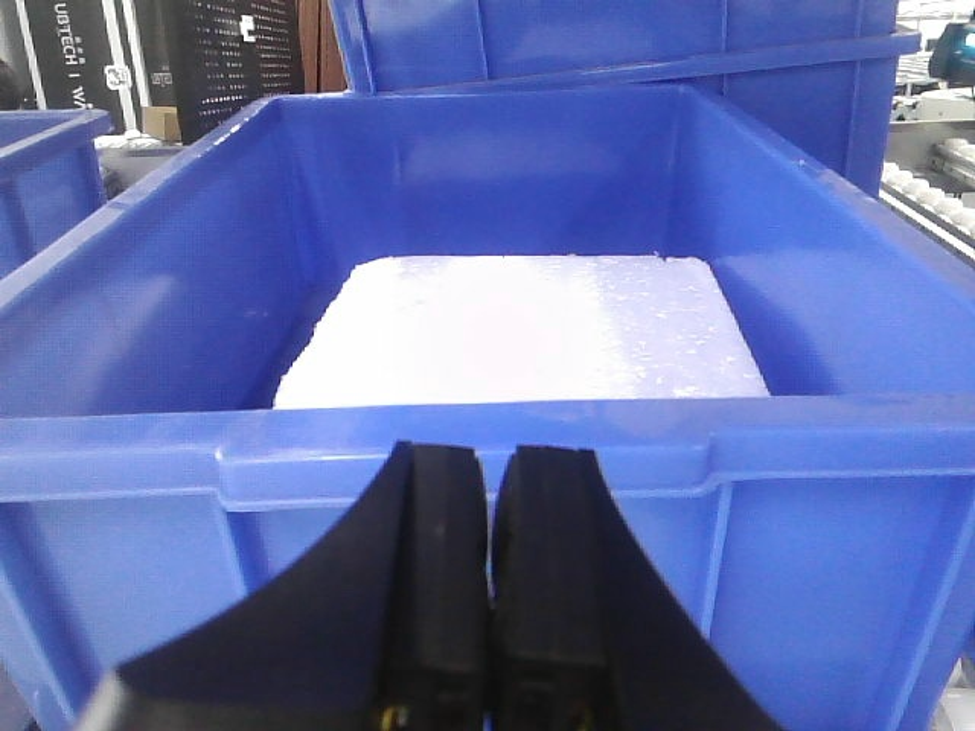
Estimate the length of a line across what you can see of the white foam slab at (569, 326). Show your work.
Real size ≈ 24.3 cm
Opposite edges: (312, 333), (736, 322)
Apparent size = sqrt((736 - 312)^2 + (333 - 322)^2) = 424 px
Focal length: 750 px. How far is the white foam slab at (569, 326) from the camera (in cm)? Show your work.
Distance from the camera = focal length * real size / apparent size = 750 * 24.3 / 424 = 43.0 cm
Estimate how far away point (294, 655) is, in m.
0.07
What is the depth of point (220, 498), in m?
0.19
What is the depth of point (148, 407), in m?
0.34
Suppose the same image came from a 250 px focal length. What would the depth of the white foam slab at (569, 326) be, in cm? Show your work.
Distance from the camera = focal length * real size / apparent size = 250 * 24.3 / 424 = 14.3 cm
